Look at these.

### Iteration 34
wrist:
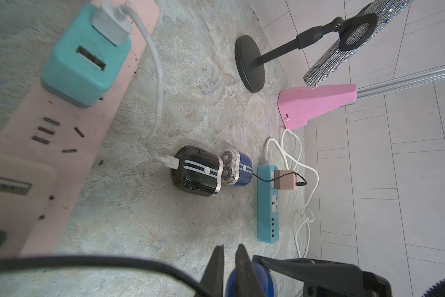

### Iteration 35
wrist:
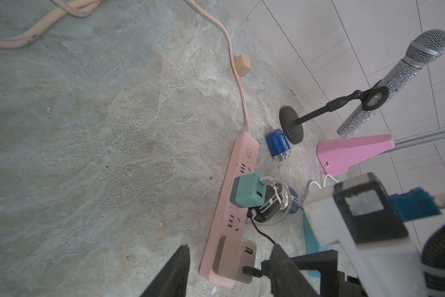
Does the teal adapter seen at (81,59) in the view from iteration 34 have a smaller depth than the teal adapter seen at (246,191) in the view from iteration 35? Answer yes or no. yes
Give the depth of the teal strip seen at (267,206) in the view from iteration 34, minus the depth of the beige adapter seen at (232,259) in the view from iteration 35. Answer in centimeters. 14.4 cm
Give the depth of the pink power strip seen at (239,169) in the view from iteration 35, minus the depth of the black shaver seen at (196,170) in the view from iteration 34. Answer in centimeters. 8.9 cm
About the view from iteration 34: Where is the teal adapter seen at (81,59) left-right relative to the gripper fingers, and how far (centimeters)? 8.4 cm left
